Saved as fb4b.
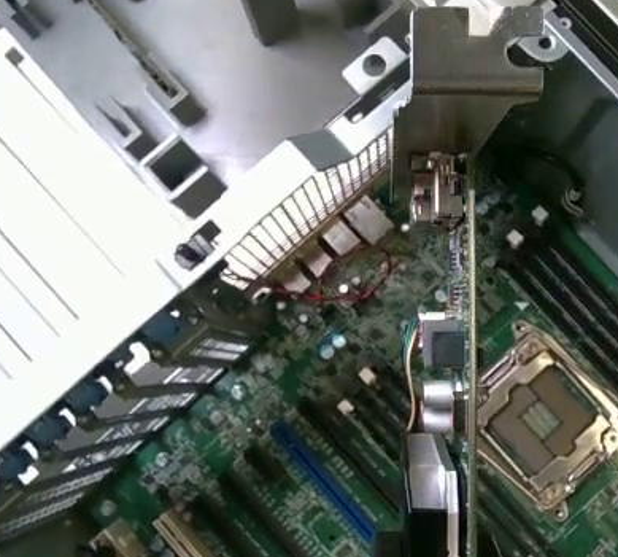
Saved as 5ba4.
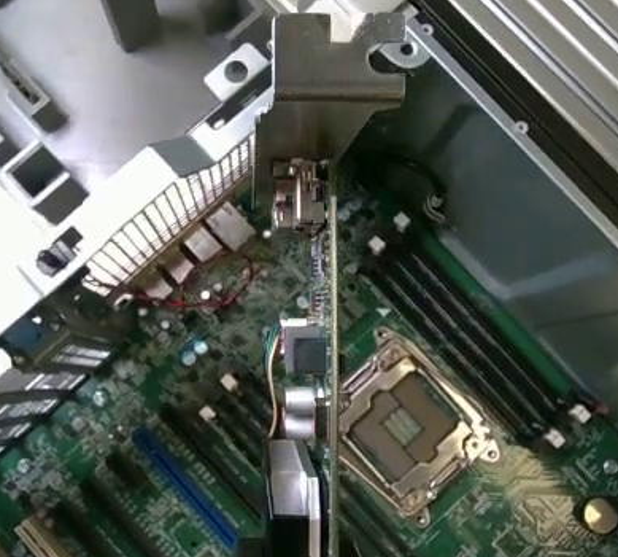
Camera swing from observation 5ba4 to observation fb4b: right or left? left
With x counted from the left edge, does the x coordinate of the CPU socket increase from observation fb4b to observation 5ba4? no
